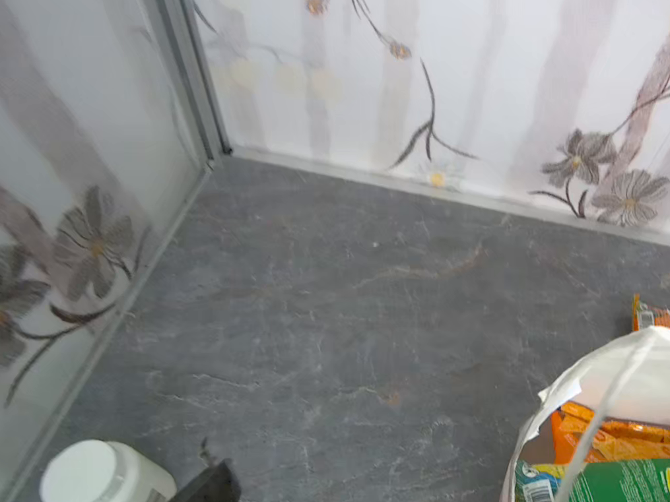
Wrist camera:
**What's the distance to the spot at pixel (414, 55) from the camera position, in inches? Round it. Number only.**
20

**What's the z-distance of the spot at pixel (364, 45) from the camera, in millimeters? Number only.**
518

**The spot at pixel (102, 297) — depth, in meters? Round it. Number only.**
0.56

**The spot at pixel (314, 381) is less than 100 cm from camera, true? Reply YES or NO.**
YES.

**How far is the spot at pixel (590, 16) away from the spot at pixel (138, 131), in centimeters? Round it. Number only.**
50

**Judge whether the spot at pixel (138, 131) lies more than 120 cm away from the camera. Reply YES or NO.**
NO.

